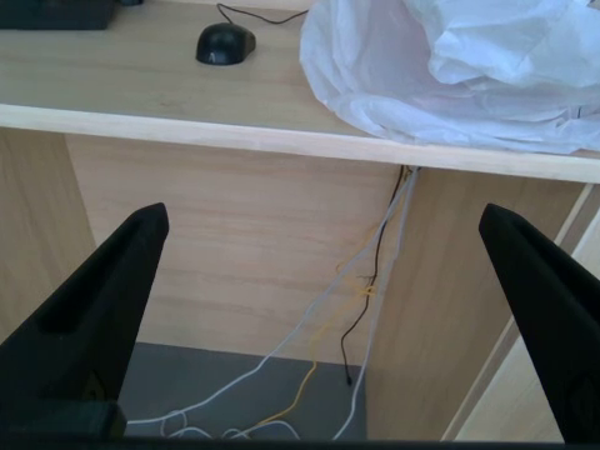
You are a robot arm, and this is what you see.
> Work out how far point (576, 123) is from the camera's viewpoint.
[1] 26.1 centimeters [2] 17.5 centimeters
1
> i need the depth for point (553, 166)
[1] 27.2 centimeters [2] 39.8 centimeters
1
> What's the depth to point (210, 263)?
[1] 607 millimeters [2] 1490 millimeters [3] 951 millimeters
3
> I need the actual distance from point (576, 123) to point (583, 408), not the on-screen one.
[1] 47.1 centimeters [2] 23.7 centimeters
2
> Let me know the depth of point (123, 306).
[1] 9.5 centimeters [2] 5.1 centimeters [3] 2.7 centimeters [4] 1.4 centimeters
1
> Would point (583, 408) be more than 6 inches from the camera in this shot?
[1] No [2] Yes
1
